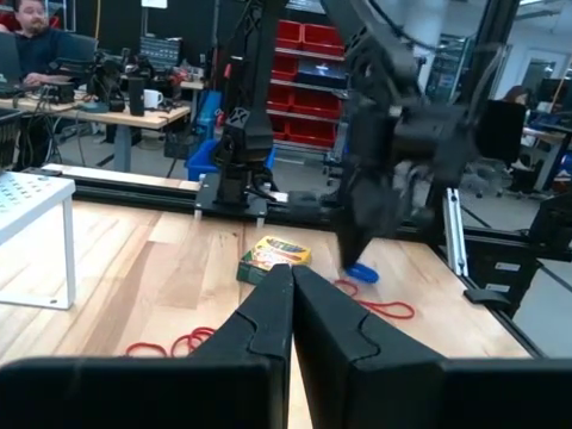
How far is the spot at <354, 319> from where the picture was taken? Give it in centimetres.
7 cm

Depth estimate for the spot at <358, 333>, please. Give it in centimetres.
7 cm

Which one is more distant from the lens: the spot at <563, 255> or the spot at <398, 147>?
the spot at <563, 255>

